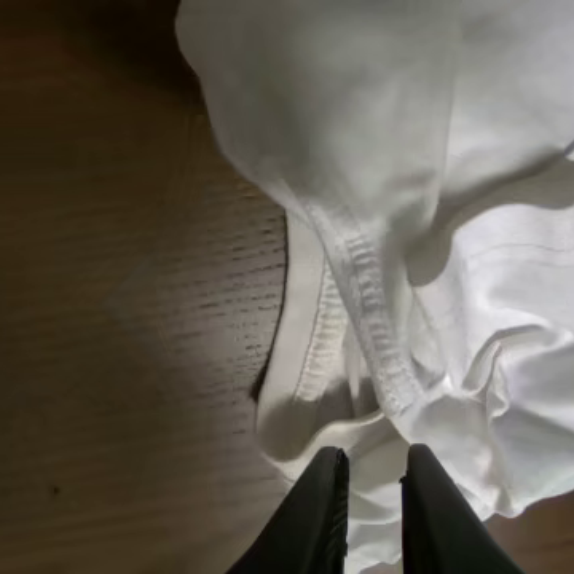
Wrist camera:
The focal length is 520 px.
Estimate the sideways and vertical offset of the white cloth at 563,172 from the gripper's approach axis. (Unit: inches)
Move 2.1 inches right and 1.5 inches up.
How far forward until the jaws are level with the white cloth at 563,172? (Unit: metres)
Estimated 0.066 metres.
